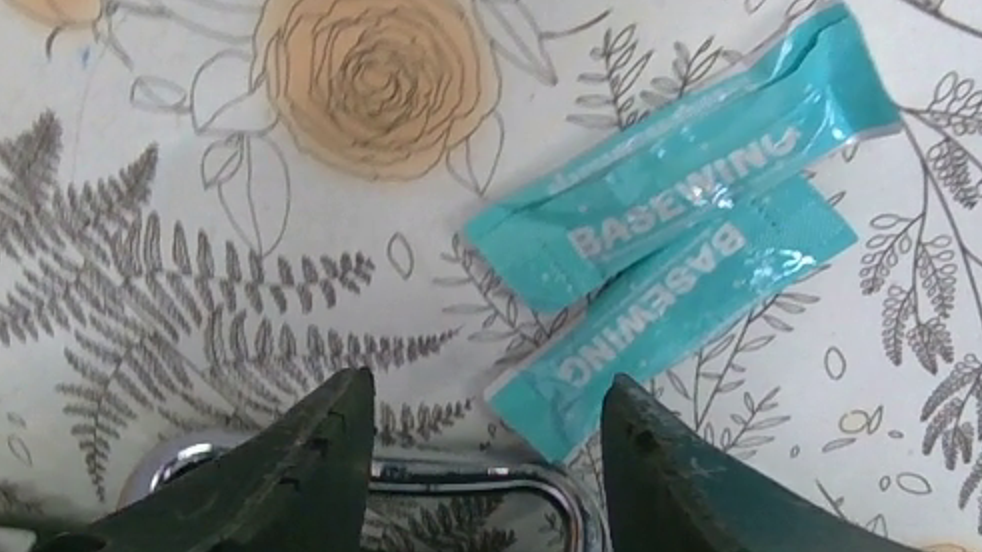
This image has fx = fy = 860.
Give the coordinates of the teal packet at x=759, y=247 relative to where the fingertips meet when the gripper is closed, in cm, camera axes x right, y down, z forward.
(5.1, -2.6, 1.0)
